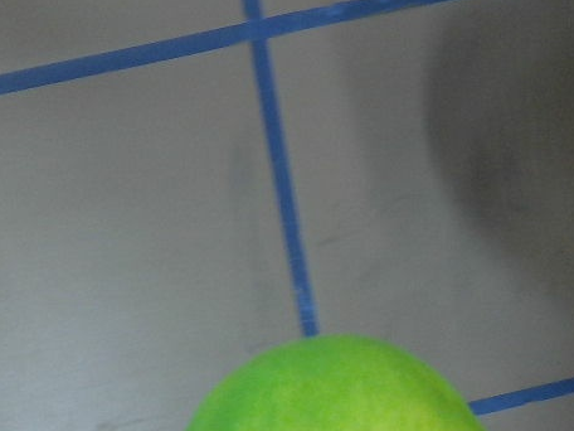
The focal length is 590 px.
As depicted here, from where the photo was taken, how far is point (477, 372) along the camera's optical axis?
34.3 cm

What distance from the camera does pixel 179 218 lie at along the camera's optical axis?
1.048ft

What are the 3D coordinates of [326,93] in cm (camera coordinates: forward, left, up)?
(31.9, -2.1, 6.5)

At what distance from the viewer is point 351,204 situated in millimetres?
326

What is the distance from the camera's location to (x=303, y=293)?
0.329 m

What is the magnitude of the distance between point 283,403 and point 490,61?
0.840 feet

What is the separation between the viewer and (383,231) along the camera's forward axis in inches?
12.97

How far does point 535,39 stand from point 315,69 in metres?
0.122

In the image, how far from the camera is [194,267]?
1.059ft

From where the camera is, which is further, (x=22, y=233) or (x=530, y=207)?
(x=530, y=207)

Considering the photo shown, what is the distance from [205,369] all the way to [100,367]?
5.9 centimetres

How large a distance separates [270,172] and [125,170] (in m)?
0.077

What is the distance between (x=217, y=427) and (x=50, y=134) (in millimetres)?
227

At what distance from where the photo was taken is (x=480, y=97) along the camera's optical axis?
0.326 m

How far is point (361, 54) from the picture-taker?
0.319 meters

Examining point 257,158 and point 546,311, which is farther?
point 546,311

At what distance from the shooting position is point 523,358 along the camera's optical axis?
344 mm

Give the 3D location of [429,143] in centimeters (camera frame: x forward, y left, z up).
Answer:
(32.6, -7.9, 4.0)

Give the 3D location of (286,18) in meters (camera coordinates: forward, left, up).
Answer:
(0.314, 0.000, 0.103)

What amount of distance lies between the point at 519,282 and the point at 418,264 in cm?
6.1

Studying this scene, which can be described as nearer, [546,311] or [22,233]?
[22,233]
